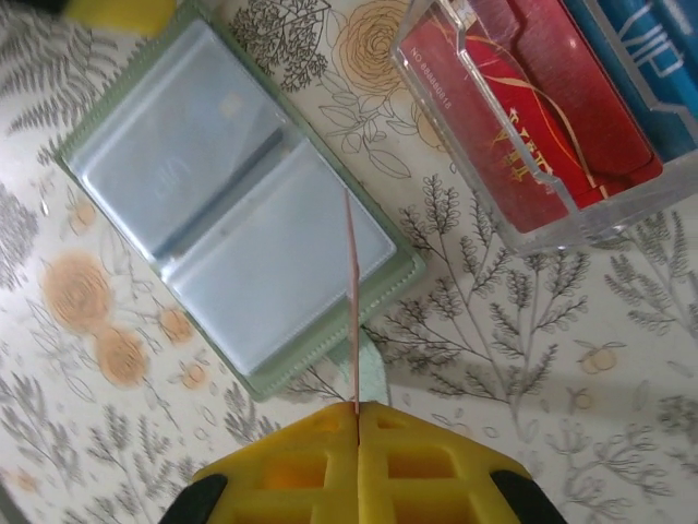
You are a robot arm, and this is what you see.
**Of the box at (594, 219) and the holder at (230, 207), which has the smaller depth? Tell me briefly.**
Closer: the box

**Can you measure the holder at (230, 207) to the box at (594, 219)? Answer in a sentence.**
The distance is about 5.8 in.

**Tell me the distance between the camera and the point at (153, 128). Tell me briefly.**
7.5 in from the camera.

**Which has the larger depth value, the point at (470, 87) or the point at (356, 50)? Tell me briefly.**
the point at (356, 50)

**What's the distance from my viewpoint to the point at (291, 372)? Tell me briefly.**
Roughly 7.8 in from the viewpoint.

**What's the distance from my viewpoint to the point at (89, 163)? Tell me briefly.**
About 8.0 in from the camera.

